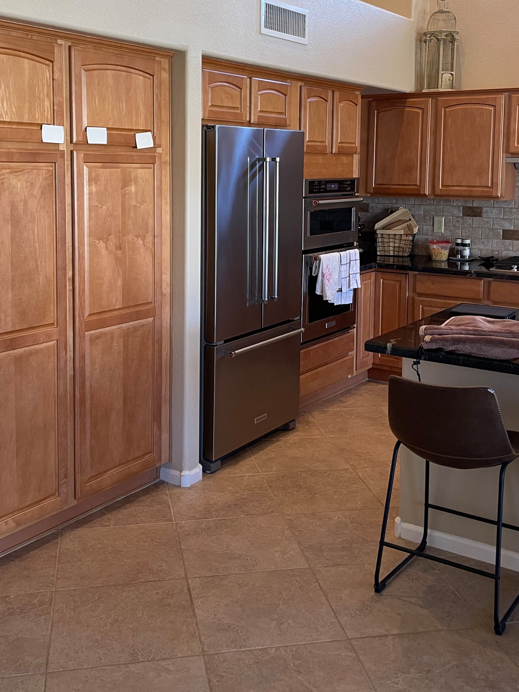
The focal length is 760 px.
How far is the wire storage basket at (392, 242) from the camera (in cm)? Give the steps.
Edges: (376, 243), (412, 243)
Physical size ≈ 27.8 cm
Size in the image = 412 - 376 = 36 px
Distance from the camera = focal length * physical size / size in the image = 760 * 27.8 / 36 = 586.9 cm
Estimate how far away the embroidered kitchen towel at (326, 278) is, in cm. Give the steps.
Edges: (333, 252), (328, 301)
Physical size ≈ 31.0 cm
Size in the image = sqrt((333 - 328)^2 + (301 - 252)^2) = 49 px
Distance from the camera = focal length * physical size / size in the image = 760 * 31.0 / 49 = 480.8 cm
